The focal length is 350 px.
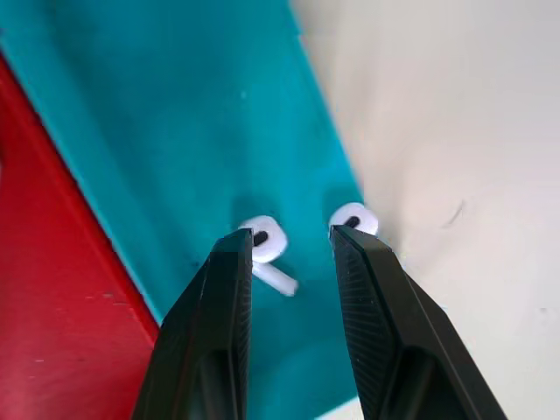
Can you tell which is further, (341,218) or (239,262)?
(341,218)

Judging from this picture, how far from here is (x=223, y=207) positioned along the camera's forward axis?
5.45 inches

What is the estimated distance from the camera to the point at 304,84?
5.25 inches

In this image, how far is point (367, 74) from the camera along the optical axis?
13.9 centimetres

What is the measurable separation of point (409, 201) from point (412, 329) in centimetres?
10.0

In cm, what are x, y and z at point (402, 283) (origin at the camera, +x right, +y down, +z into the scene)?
(2.6, 1.5, 6.9)

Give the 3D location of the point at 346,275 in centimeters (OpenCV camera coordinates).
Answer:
(1.8, 1.6, 8.5)

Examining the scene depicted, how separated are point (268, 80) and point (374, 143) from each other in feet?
0.17

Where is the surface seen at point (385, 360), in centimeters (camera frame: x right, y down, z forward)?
(2.0, 2.7, 6.1)

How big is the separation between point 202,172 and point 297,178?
0.04 metres

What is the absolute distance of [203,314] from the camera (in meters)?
0.07

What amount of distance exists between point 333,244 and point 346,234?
0.01m

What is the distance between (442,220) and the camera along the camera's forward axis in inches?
6.09

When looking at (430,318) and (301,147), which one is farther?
(301,147)

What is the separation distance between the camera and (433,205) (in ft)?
0.50

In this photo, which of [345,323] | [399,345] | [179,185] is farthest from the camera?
[179,185]

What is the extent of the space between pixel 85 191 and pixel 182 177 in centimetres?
3.7

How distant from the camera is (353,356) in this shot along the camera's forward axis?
78 millimetres

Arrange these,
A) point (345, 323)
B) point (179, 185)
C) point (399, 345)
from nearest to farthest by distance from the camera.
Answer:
point (399, 345) → point (345, 323) → point (179, 185)

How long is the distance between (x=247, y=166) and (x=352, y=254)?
0.228 feet

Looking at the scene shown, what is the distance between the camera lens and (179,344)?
0.06 metres

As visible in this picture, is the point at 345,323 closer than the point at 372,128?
Yes

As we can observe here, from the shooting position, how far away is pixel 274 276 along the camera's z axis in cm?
14.1
